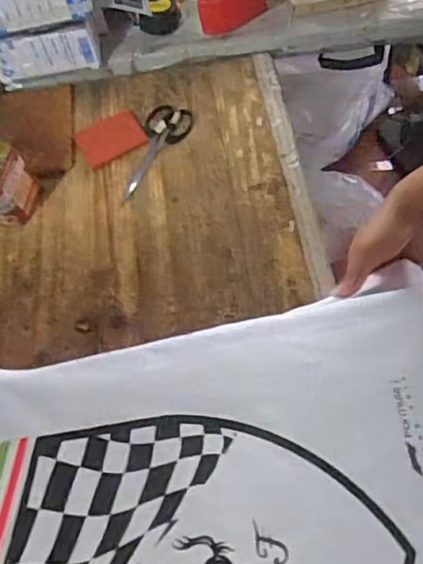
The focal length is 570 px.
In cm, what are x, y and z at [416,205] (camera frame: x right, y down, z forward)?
(20.7, -7.6, 55.5)

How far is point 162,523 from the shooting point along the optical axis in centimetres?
49.1

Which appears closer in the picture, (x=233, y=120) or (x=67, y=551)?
(x=67, y=551)

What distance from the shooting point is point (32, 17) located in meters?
0.826

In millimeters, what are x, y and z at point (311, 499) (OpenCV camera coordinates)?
(82, 170, 485)

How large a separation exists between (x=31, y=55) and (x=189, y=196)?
1.116ft

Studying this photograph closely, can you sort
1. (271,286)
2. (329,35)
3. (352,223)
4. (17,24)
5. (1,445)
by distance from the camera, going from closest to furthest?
1. (1,445)
2. (271,286)
3. (17,24)
4. (329,35)
5. (352,223)

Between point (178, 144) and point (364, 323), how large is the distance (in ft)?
1.457

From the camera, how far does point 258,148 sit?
0.834 m

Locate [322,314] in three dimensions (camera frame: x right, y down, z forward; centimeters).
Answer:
(10.7, 3.0, 55.2)

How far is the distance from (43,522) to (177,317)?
0.916 ft

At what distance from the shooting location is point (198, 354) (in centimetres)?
55.0

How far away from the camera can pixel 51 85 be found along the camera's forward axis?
0.941 metres

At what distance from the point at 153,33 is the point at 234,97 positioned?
20.3 centimetres

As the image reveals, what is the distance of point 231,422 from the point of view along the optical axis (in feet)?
1.706

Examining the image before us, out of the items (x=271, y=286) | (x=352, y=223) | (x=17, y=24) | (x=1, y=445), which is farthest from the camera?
(x=352, y=223)

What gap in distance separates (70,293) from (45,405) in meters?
0.227

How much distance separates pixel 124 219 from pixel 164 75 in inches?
11.49

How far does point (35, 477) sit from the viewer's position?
0.524 metres

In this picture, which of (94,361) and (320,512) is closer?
(320,512)

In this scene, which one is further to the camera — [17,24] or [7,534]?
[17,24]

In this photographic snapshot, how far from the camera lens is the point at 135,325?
728mm

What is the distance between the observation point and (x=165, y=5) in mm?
918
